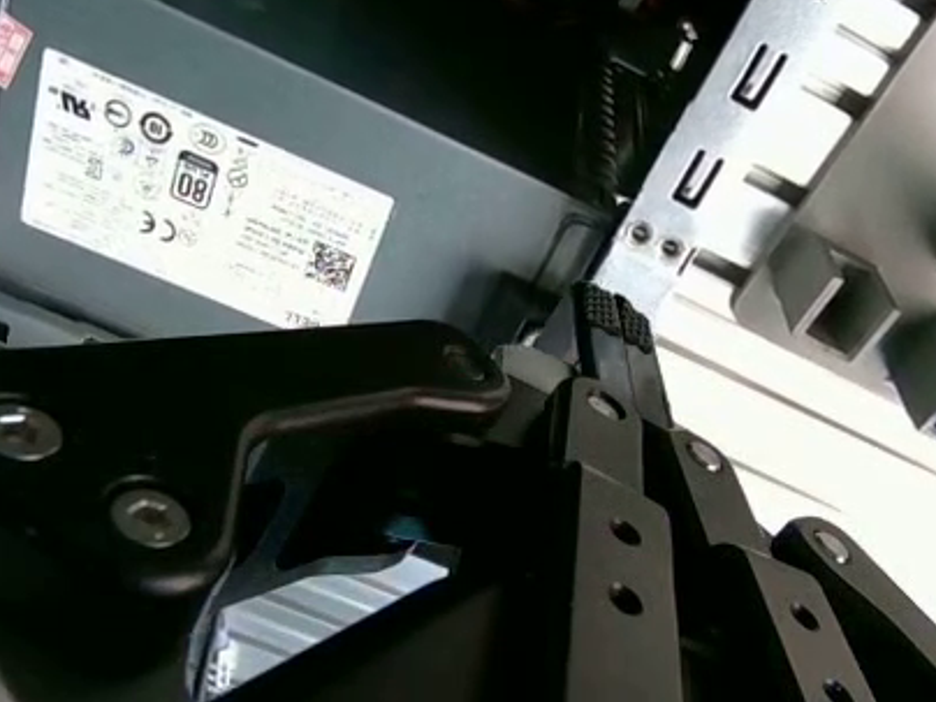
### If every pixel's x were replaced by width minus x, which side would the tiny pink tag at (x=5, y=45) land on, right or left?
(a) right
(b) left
a

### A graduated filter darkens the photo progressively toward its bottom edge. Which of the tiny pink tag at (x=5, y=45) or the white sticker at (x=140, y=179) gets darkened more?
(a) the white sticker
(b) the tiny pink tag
a

